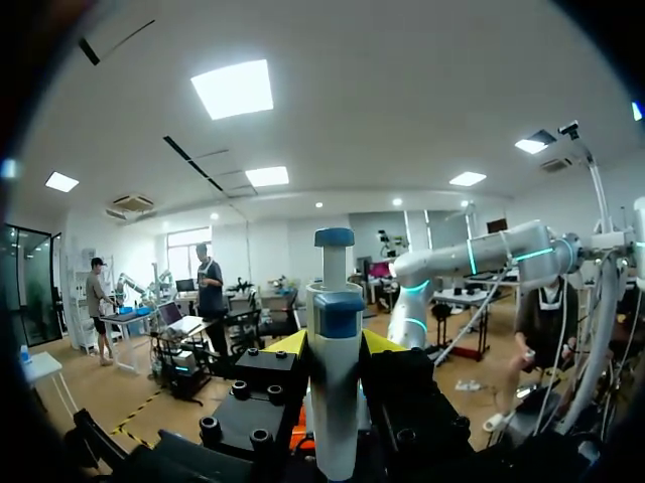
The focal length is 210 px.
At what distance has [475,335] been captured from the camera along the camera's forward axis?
245.6 cm

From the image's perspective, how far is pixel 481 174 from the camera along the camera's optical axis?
3.270 meters

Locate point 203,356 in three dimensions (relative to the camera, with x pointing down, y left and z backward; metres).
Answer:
(1.297, 1.603, -2.058)

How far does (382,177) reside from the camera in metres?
3.617

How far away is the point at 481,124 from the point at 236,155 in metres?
2.989

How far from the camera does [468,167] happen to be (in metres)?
3.001

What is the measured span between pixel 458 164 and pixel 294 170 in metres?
2.682

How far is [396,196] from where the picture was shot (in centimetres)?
439.9

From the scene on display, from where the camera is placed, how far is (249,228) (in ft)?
16.903

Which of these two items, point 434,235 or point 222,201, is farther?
point 434,235

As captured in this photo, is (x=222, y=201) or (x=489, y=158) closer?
(x=489, y=158)

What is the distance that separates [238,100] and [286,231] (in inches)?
160.86

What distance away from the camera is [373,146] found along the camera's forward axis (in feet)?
8.185

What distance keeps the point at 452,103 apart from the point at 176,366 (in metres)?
4.155

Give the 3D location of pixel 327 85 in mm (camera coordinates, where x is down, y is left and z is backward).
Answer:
(-1378, 48, -1367)

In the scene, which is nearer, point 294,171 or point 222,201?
point 294,171

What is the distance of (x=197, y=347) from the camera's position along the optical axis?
2033 millimetres

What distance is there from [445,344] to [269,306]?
9.819 ft

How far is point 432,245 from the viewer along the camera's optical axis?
18.546ft

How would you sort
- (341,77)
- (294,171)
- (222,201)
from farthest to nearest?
(222,201) > (294,171) > (341,77)

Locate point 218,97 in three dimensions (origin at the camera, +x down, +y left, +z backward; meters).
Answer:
(-1.211, 0.894, -1.159)

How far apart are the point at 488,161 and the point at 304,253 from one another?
4.498 m

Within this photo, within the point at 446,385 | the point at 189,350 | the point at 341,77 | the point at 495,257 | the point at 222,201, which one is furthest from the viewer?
the point at 222,201
